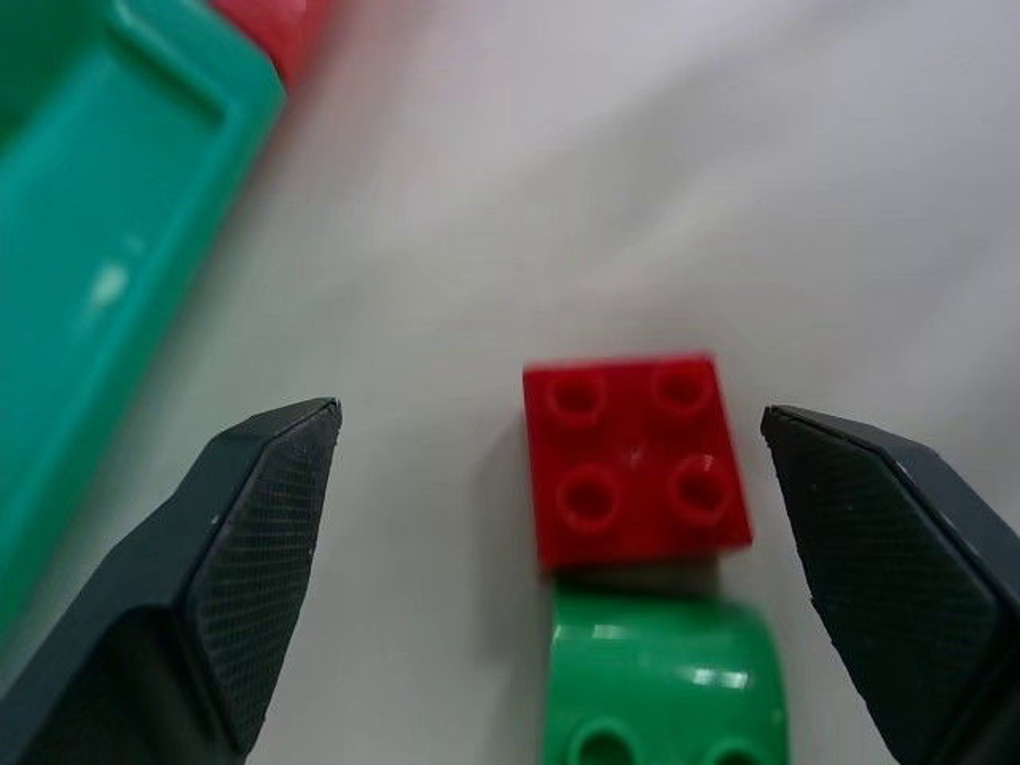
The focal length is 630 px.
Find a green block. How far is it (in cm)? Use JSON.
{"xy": [660, 702], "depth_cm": 8.6}
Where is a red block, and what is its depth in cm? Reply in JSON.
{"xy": [636, 456], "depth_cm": 10.2}
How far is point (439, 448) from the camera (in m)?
0.12
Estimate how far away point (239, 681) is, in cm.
6.5
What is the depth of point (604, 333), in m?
0.13
